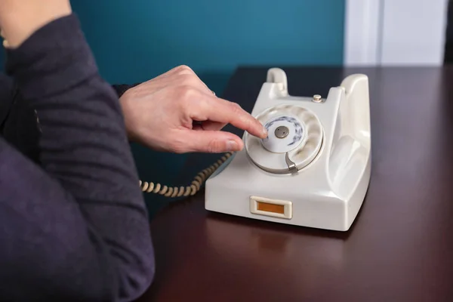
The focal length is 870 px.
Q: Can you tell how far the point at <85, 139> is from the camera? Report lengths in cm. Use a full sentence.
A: The estimated depth of the point at <85, 139> from the camera is 83.9 cm.
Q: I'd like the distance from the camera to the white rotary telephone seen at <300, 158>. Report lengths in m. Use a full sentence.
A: The depth of the white rotary telephone seen at <300, 158> is 1.048 m.
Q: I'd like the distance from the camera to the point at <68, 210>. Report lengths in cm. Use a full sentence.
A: From the viewpoint of this photo, the point at <68, 210> is 81.4 cm away.
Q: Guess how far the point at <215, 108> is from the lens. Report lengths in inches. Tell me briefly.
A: The point at <215, 108> sits 38.9 in from the camera.
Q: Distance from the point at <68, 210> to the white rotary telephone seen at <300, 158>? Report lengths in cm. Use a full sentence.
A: The point at <68, 210> lies at a distance from the white rotary telephone seen at <300, 158> of about 33.6 cm.
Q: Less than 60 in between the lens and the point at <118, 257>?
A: yes
